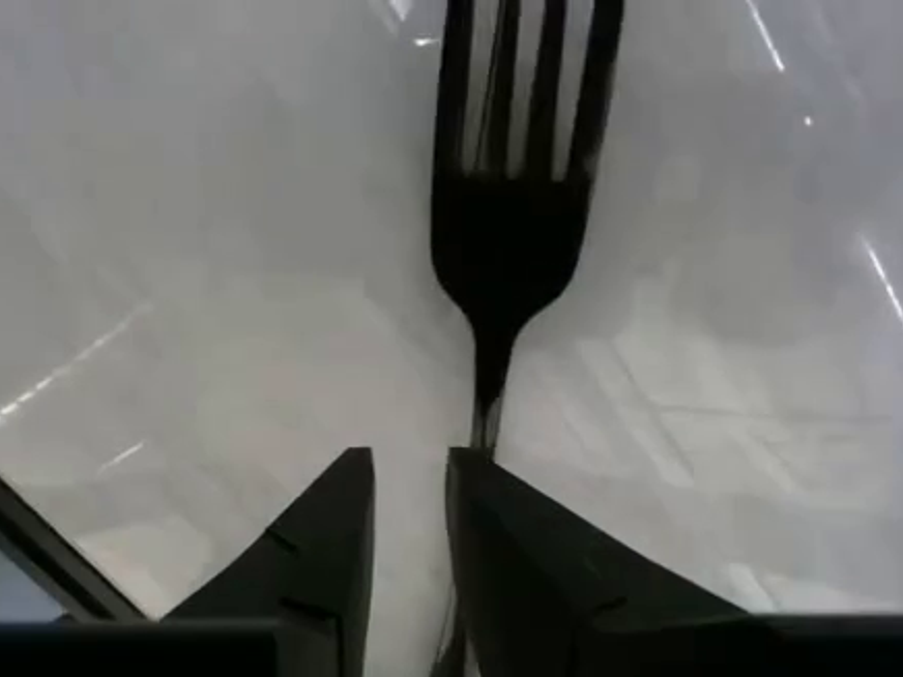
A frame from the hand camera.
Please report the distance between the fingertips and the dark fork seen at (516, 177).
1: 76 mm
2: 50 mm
2: 50 mm
